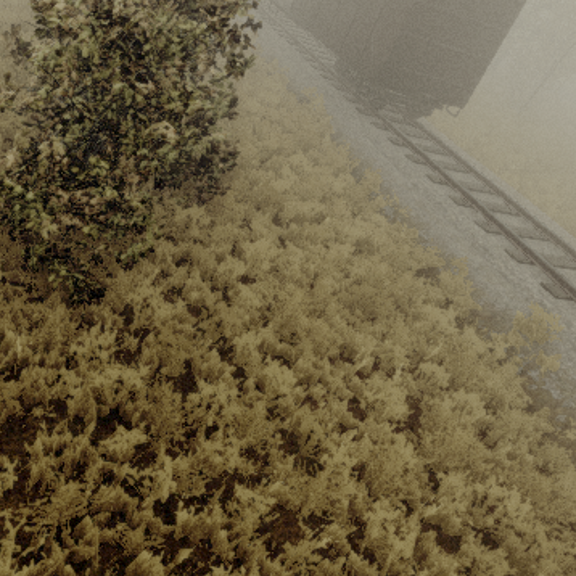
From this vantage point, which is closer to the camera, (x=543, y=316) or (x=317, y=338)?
(x=317, y=338)

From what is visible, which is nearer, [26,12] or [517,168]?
[26,12]

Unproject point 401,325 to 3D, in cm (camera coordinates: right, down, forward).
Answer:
(162, 49, 807)

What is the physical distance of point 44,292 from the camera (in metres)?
6.34

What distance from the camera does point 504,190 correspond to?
1540cm

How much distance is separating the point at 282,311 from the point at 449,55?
36.9 ft

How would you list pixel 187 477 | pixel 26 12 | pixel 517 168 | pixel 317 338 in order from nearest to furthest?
pixel 187 477 < pixel 317 338 < pixel 26 12 < pixel 517 168

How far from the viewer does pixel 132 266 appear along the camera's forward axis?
7596 millimetres

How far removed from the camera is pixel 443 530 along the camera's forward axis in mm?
6366

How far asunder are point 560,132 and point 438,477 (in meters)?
25.9

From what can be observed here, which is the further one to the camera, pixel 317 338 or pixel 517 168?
pixel 517 168

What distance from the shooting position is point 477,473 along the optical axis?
703 centimetres

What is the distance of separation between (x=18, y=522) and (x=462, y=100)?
1598 centimetres

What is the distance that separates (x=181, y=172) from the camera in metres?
8.32

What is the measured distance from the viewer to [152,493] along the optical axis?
5168 millimetres

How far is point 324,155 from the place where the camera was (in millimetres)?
13500

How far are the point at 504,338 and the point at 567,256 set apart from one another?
14.9 ft

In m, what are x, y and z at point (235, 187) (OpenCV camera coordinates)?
(-1.05, -2.01, 9.91)

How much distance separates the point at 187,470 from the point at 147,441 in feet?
1.60

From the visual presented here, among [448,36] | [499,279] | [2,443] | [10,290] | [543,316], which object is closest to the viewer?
[2,443]

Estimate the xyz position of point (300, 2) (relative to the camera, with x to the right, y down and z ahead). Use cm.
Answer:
(49, -1126, 1901)

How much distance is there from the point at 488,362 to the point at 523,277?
9.11 ft

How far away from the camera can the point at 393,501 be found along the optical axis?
5.95m
